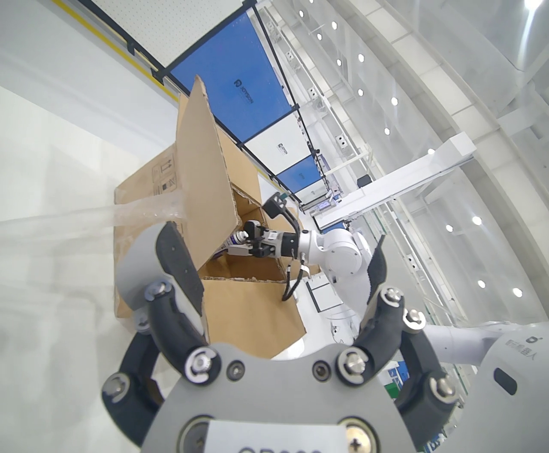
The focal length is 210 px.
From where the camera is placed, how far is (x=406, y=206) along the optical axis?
20.825 ft

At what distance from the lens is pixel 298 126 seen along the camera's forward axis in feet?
10.921

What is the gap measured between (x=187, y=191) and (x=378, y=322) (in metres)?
0.266

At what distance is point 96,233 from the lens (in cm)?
31.4

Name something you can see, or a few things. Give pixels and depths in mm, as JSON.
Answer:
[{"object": "box", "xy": [205, 180], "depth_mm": 234}]

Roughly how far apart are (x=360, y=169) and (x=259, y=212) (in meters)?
6.620

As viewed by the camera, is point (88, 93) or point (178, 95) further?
point (178, 95)

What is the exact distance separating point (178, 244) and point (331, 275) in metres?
0.373

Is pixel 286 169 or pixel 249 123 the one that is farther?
pixel 286 169

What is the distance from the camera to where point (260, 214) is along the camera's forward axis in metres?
0.579

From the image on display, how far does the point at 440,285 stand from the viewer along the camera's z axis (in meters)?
5.887

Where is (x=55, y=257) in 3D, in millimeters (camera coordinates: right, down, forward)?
(-297, 41, 253)

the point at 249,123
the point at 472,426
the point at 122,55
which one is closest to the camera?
the point at 472,426

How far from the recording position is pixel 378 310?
0.253 ft

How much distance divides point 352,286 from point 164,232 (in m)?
0.400

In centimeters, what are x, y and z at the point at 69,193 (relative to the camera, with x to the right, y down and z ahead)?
(-32.7, -5.1, 30.1)

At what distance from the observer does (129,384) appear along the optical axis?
63 mm

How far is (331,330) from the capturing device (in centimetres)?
337.8
